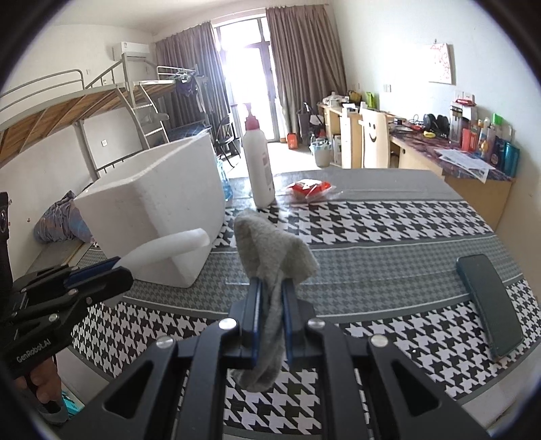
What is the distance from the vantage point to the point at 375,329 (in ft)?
0.578

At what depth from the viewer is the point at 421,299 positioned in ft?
0.611

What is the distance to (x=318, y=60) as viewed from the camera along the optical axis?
2.579 m

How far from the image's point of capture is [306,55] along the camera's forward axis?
2534mm

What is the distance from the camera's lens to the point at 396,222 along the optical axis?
302 mm

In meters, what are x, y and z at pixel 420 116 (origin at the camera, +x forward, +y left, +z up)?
(1.121, -1.177, 0.898)

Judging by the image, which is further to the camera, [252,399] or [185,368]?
[252,399]

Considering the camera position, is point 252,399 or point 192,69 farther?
point 192,69

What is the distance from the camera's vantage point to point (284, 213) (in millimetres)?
369

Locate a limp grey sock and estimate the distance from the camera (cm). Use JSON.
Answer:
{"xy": [270, 250], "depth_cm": 12.5}

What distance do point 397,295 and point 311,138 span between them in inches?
112.10

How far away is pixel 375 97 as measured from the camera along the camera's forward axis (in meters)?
1.852

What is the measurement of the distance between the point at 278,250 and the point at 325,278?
142 millimetres

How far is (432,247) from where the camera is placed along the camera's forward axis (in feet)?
0.795

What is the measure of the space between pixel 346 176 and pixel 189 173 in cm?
35.8

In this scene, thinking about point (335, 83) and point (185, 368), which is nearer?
point (185, 368)

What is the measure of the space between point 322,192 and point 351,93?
2.804 metres

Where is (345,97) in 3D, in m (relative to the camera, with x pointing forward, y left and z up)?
(2.310, -1.037, 1.842)

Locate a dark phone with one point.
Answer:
[487, 301]
